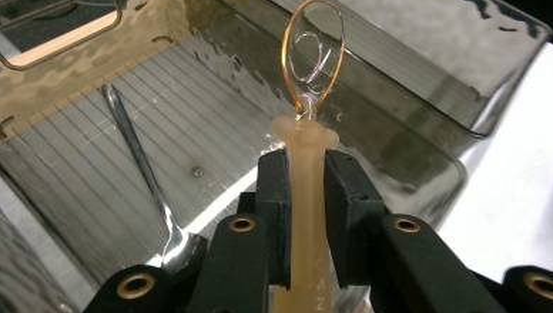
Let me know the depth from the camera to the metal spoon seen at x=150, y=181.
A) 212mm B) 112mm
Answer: A
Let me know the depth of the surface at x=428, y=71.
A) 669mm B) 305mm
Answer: B
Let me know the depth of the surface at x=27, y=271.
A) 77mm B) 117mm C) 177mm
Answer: C
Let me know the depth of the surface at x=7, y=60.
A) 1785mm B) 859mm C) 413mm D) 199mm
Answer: D
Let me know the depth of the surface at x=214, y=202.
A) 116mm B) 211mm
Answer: B
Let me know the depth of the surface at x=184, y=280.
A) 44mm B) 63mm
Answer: B
